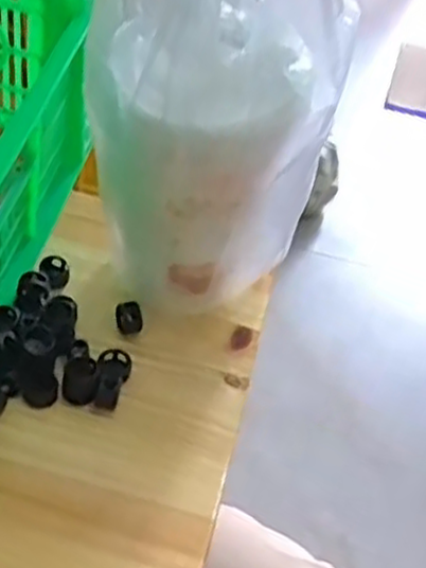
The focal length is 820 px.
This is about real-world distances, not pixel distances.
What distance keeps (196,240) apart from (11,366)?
0.370 feet

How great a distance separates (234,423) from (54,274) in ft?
0.470

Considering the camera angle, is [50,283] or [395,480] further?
[395,480]

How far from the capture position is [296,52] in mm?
388

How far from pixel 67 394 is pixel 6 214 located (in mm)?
111

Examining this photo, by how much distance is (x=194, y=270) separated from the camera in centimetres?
42.9

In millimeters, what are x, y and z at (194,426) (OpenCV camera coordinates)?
(-9, 71, 404)

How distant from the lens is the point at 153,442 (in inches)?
15.48

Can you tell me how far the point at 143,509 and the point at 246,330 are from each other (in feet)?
0.458

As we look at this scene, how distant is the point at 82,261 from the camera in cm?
48.6

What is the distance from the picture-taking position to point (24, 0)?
0.519 m

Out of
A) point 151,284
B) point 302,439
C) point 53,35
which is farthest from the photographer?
point 302,439

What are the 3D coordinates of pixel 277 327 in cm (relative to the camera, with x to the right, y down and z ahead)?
(14.2, 10.0, 184.1)

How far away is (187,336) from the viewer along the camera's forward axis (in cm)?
44.7

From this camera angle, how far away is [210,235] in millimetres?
407

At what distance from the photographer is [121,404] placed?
1.347ft

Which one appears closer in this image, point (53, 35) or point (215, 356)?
point (215, 356)

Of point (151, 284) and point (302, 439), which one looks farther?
point (302, 439)

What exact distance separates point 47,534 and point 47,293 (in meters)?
0.148

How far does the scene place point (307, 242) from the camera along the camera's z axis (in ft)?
8.743

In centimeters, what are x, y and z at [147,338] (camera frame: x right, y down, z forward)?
(-3.6, 3.0, 44.3)

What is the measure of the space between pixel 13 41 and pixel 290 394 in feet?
4.137

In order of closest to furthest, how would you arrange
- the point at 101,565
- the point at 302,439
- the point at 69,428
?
the point at 101,565, the point at 69,428, the point at 302,439
